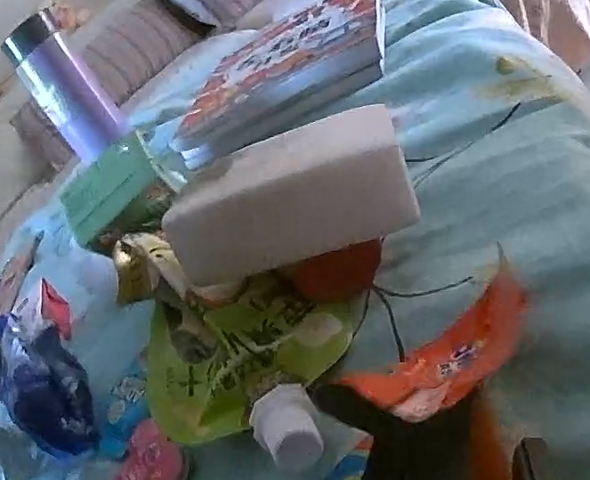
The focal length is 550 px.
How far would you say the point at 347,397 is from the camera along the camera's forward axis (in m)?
0.097

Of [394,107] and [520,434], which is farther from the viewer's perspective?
[394,107]

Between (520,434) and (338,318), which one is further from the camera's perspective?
(338,318)

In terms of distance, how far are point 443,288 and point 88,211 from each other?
0.144 m

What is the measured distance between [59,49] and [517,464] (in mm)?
499

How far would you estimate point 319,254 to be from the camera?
16.3 cm

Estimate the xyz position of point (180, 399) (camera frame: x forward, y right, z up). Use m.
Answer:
(0.167, -0.038, -0.048)

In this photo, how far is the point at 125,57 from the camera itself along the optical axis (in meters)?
1.780

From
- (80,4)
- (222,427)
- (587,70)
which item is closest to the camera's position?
(222,427)

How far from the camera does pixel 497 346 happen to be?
0.101 meters

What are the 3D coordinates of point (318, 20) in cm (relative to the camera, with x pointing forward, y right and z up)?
(38.6, 0.9, 16.2)

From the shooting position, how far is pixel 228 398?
15.9 cm

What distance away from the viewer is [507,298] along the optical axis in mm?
108

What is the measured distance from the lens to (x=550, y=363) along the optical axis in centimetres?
11.5

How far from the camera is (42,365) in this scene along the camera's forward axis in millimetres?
208

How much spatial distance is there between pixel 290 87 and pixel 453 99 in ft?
0.368

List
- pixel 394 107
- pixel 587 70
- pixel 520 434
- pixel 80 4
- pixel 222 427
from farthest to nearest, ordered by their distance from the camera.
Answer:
pixel 80 4, pixel 587 70, pixel 394 107, pixel 222 427, pixel 520 434

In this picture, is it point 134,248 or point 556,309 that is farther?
point 134,248

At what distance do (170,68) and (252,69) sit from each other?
4.821 ft

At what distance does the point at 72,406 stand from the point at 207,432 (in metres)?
0.083

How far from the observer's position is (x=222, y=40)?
5.190 ft

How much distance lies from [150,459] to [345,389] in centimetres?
11.2

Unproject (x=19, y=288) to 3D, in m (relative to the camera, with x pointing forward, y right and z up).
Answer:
(0.461, -0.259, -0.034)
